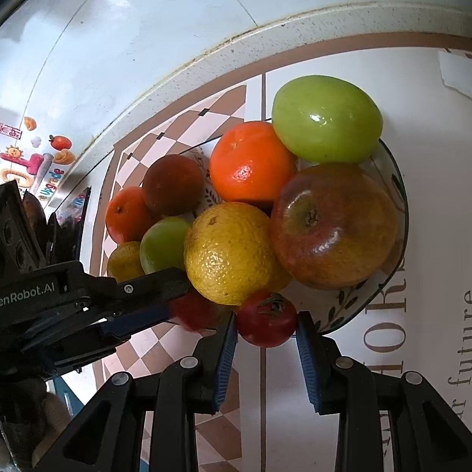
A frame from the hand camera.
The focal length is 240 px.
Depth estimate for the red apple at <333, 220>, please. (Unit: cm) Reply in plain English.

Measured from the camera, the red apple at <333, 220> is 9.1 centimetres away.

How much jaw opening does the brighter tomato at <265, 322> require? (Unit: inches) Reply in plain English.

The brighter tomato at <265, 322> is roughly 1.2 inches across.

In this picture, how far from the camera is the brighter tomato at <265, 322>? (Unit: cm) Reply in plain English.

In camera coordinates, the brighter tomato at <265, 322> has a depth of 11.3 centimetres.

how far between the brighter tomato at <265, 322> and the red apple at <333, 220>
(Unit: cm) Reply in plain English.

The segment joining the brighter tomato at <265, 322> and the red apple at <333, 220> has a length of 5.8 centimetres.

